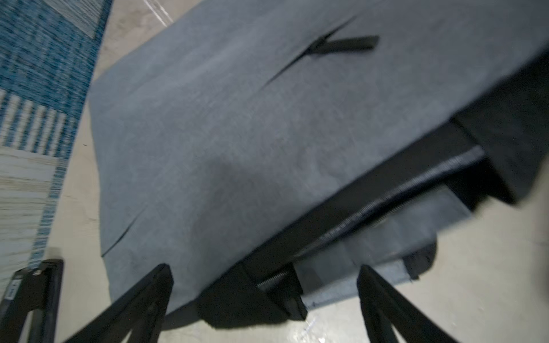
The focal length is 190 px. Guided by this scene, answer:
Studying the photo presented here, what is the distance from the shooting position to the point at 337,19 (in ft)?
0.457

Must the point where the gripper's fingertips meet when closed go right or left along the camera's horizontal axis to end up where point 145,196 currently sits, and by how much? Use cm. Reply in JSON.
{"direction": "left", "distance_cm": 11.6}

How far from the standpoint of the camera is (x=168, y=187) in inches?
6.63

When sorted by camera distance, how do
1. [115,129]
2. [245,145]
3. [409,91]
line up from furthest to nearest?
[115,129], [245,145], [409,91]

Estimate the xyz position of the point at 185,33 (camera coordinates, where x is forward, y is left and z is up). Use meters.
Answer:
(0.238, 0.103, 0.156)

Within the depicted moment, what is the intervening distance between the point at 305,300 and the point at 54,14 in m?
0.519

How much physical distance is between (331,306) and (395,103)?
0.579 ft

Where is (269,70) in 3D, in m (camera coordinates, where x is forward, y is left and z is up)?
(0.154, -0.001, 0.073)

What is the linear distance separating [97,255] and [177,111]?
0.225 meters

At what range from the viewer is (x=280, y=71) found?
0.490 ft

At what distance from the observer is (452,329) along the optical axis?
0.159 meters

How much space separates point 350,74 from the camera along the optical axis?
118 millimetres

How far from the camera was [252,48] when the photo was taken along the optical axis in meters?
0.173

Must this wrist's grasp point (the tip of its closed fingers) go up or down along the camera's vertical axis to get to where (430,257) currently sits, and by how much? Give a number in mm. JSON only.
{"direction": "down", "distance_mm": 24}

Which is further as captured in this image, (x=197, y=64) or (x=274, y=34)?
(x=197, y=64)

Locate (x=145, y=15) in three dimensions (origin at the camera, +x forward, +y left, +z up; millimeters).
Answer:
(331, 214, 247)

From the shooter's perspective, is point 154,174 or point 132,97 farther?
point 132,97

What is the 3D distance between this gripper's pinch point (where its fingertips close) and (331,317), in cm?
13.3

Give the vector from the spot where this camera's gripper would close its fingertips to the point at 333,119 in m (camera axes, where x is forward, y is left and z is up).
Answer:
(0.020, -0.039, 0.078)

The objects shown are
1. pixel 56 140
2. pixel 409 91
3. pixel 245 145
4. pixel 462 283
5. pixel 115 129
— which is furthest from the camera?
pixel 56 140

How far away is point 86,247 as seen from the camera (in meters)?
0.263

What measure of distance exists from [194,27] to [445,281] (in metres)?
0.355

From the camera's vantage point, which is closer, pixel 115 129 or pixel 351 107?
pixel 351 107

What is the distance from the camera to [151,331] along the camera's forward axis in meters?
0.077

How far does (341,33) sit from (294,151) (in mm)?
85

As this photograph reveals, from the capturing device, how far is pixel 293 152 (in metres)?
0.122

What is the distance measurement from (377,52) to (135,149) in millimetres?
233
